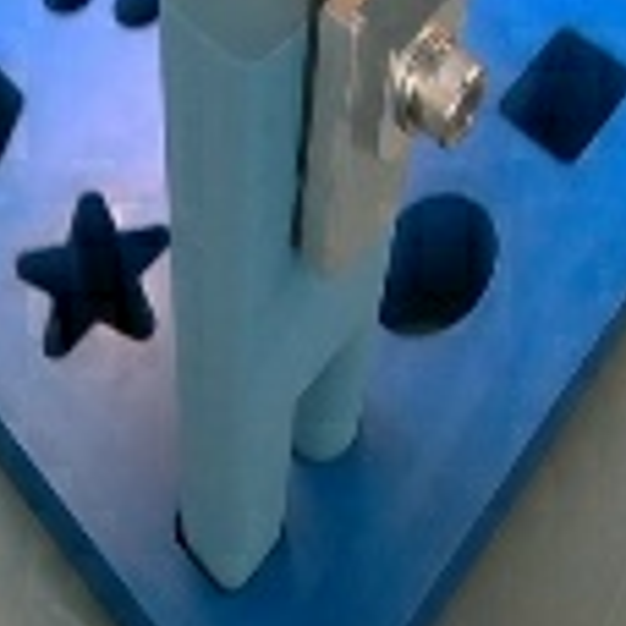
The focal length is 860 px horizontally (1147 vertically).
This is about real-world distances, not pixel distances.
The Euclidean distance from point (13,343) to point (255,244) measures 12.6 centimeters.
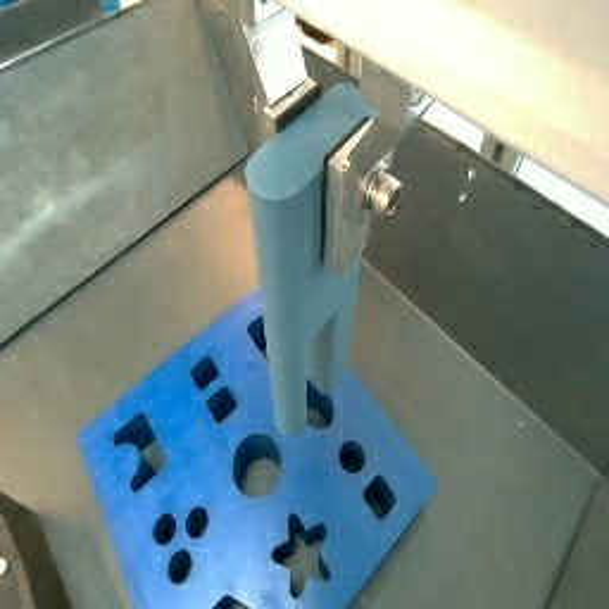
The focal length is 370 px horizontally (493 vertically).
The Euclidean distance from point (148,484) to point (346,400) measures 18.2 centimeters.
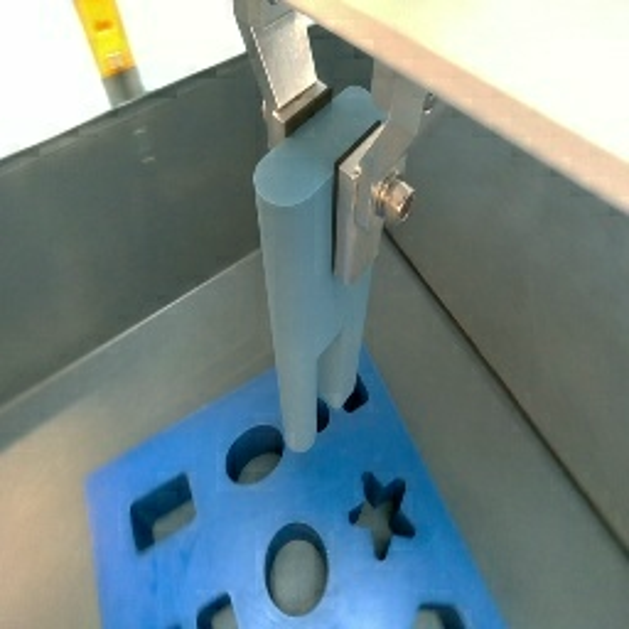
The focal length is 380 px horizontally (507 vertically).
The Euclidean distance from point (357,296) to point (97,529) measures 22.6 centimeters.
